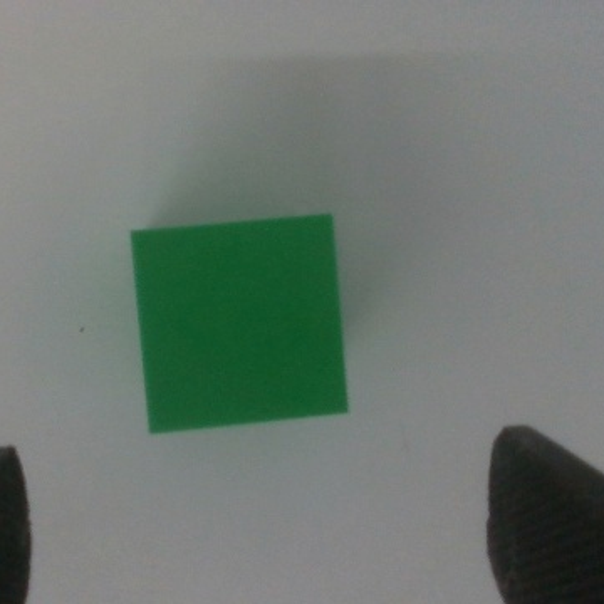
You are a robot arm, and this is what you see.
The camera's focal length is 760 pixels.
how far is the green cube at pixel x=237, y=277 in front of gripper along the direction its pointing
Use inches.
2.6 inches
